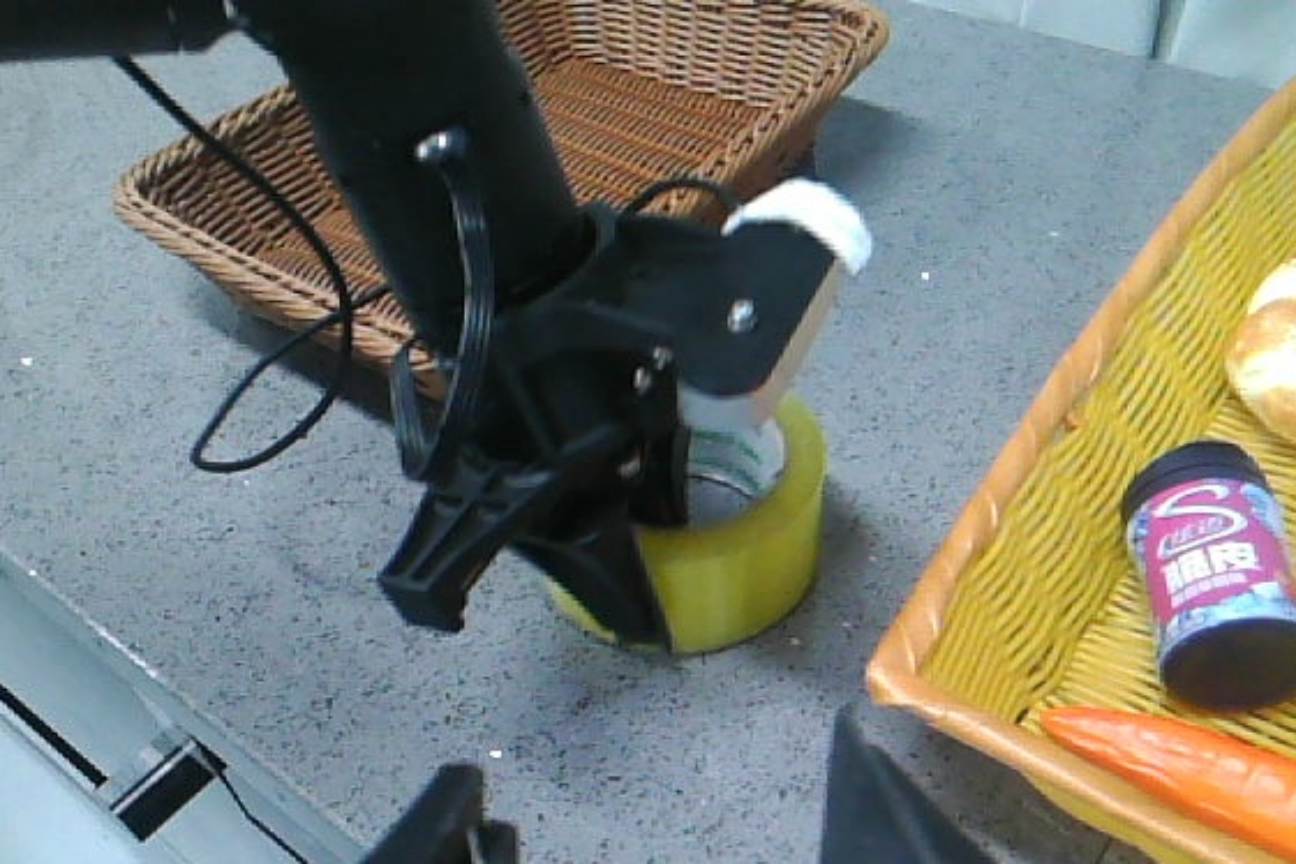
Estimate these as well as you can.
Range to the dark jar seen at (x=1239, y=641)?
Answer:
The dark jar seen at (x=1239, y=641) sits about 0.341 metres away.
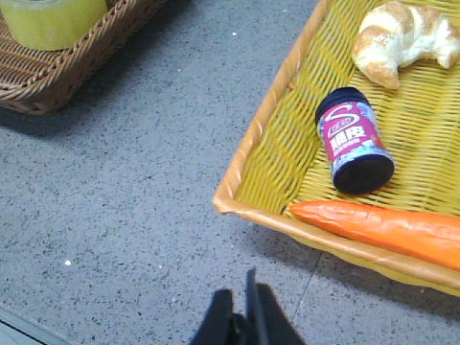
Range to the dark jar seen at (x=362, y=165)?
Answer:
The dark jar seen at (x=362, y=165) sits about 0.352 metres away.
